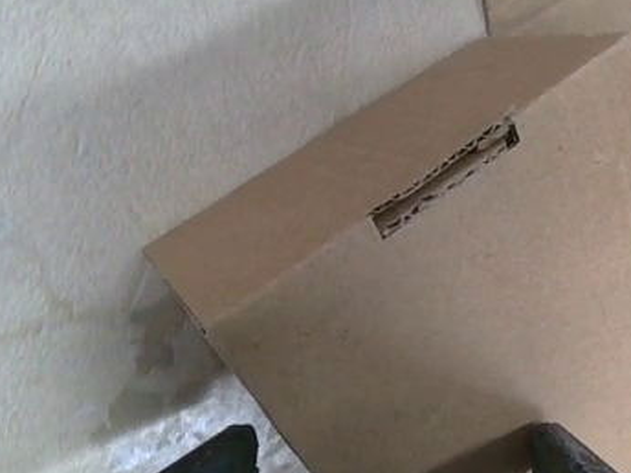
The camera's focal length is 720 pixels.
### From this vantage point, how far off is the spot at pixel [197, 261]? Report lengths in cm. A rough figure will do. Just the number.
13

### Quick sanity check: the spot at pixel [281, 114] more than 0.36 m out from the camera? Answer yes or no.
No.

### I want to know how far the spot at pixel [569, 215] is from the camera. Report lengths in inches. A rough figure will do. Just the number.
5

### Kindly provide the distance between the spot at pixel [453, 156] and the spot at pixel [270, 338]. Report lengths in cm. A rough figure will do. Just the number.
4

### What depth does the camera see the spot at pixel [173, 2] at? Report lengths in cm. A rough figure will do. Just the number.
15

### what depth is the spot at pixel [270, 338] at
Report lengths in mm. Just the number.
112

